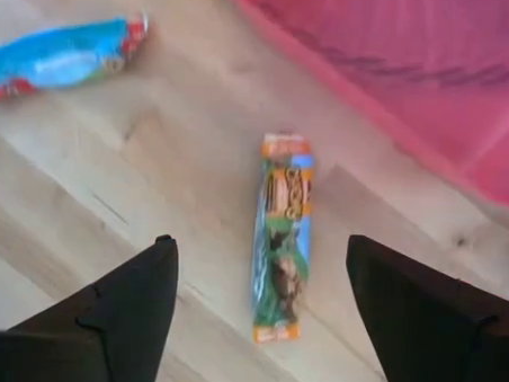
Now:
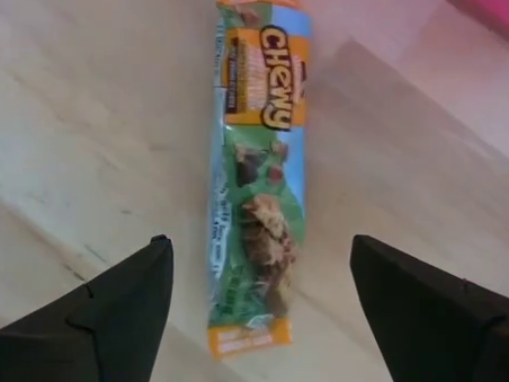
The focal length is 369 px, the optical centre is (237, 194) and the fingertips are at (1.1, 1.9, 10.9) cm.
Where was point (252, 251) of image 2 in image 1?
[277, 285]
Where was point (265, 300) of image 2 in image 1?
[284, 312]
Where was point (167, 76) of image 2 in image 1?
[231, 183]
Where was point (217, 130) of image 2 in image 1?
[260, 219]
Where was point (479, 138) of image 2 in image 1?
[410, 222]
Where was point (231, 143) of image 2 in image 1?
[268, 227]
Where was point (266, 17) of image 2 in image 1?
[288, 163]
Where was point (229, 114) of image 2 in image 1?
[267, 212]
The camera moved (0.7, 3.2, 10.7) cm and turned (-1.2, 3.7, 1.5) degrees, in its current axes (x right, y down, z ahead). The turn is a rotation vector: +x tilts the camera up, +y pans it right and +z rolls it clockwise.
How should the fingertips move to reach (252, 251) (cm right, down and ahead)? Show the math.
Same point in image 1: (277, 285)
Lens distortion: small
Corrected for the turn = (277, 285) rotated by (1.2, -3.7, -1.5) degrees = (255, 276)
Shift in y = 276 - 251 = 25 px
Pixels from centre = 276 - 194 = 82 px
Depth = (focal length * move down - pixels from centre * move ahead) / shift = (369 * 3.2 - 82 * 10.7) / 25 = (1180.8 - 877.4) / 25 = 303.4 / 25 = 12.1 cm
Right of the camera = (x - centre x) * depth / focal length = (252 - 237) * 12.1 / 369 = 0.5 cm
Down from the camera = (y - centre y) * depth / focal length = (251 - 194) * 12.1 / 369 = 1.9 cm
Offset = (right, down, depth) - fingertips = (0.5, 1.9, 12.1) - (1.1, 1.9, 10.9) = (-0.6, 0.0, 1.2) cm
Would closing now pinch that exact spot? maybe
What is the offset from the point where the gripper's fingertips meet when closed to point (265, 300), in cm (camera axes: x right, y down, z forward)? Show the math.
Same point in image 1: (284, 312)
Lens distortion: small
Corrected for the turn = (284, 312) rotated by (1.2, -3.7, -1.5) degrees = (263, 302)
Shift in x = 263 - 265 = -2 px, too small to triangulate
Depth ~ 13.1 cm
Right of the camera = (x - centre x) * depth / focal length = (265 - 237) * 13.1 / 369 = 1.0 cm
Down from the camera = (y - centre y) * depth / focal length = (300 - 194) * 13.1 / 369 = 3.8 cm
Offset = (right, down, depth) - fingertips = (1.0, 3.8, 13.1) - (1.1, 1.9, 10.9) = (-0.1, 1.9, 2.2) cm
Would closing now pinch that exact spot? no
